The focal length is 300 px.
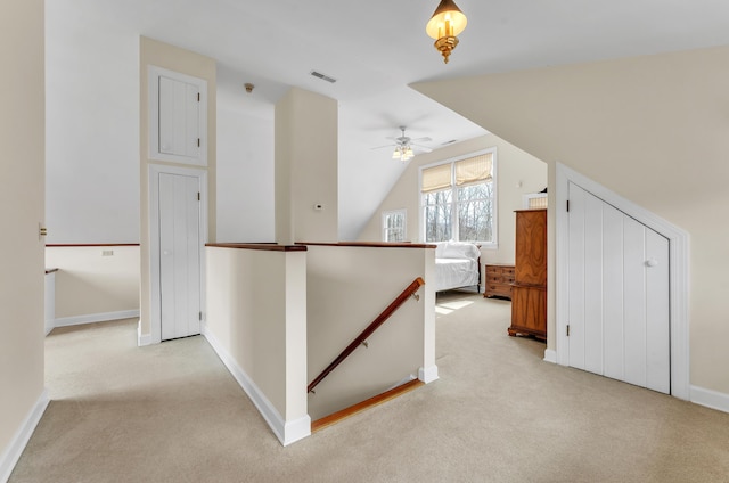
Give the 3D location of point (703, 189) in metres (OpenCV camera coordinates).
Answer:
(2.29, -0.35, 2.03)

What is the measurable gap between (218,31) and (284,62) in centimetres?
75

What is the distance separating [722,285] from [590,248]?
0.75 metres

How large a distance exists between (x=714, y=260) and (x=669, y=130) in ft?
3.08

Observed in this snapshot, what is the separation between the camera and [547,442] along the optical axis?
1693 millimetres

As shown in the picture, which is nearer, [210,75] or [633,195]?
[633,195]

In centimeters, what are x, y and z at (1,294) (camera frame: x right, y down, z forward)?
(-173, 25, 144)

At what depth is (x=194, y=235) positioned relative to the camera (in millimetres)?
3438

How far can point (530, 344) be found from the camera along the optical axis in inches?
128

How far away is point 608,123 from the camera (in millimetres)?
2377

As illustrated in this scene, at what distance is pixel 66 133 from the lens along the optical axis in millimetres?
3656

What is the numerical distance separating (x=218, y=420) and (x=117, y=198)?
3.83 m

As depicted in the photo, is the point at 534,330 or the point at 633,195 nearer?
the point at 633,195

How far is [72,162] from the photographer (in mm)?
3781

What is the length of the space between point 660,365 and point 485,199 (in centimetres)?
469

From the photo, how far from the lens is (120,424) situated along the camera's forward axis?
1.84 metres

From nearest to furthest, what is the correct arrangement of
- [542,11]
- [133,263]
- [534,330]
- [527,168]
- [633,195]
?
[542,11] < [633,195] < [534,330] < [133,263] < [527,168]

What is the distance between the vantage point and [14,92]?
1.58 metres

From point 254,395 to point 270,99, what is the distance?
411 cm

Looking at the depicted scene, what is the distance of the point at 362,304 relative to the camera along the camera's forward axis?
108 inches

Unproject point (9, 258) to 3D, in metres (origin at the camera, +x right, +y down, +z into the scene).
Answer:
(-1.79, 0.08, 1.52)

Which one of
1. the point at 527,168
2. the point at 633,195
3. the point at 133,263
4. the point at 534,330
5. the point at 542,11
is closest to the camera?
the point at 542,11

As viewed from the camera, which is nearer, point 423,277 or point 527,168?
point 423,277
